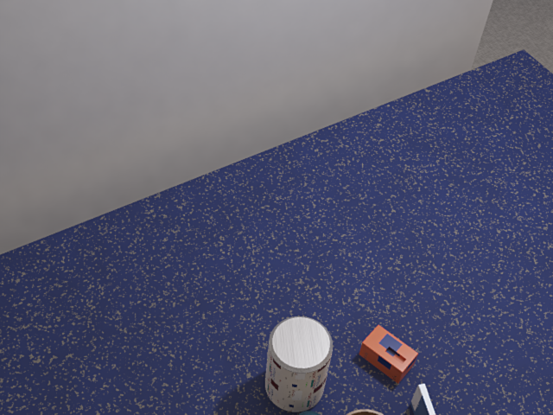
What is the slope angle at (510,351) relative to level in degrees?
about 0°
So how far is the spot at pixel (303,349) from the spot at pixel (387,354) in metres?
about 0.144 metres
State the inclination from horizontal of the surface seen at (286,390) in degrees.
about 90°
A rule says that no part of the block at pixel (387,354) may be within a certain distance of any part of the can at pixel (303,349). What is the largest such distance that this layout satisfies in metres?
about 0.060 metres
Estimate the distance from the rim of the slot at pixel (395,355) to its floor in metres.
about 0.006 metres
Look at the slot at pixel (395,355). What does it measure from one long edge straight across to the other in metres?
about 0.010 metres
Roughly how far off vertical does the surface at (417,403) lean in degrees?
about 0°
